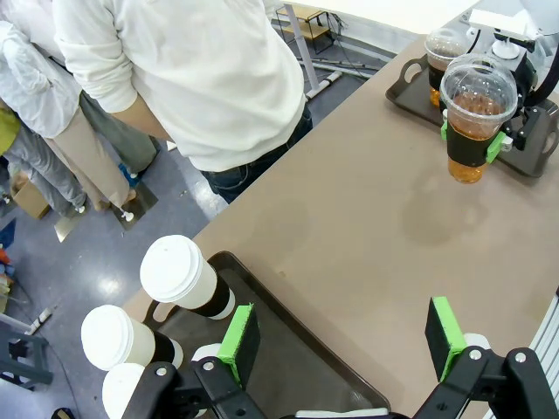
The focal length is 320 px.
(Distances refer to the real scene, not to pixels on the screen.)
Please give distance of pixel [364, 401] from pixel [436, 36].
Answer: roughly 26.5 in
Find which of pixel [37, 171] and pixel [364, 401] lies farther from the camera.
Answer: pixel [37, 171]
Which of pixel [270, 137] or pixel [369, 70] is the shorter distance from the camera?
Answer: pixel [270, 137]
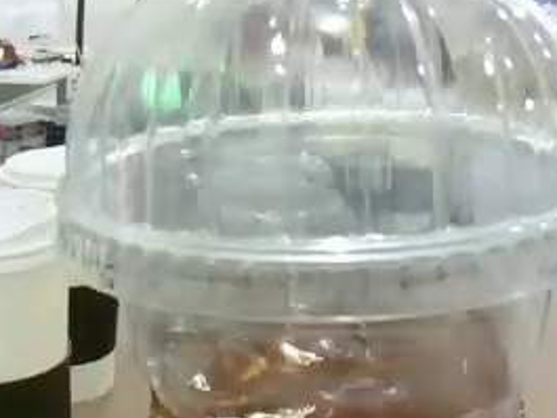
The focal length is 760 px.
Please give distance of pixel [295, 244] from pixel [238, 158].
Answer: roughly 0.5 in
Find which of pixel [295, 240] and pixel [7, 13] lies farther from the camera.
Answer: pixel [7, 13]
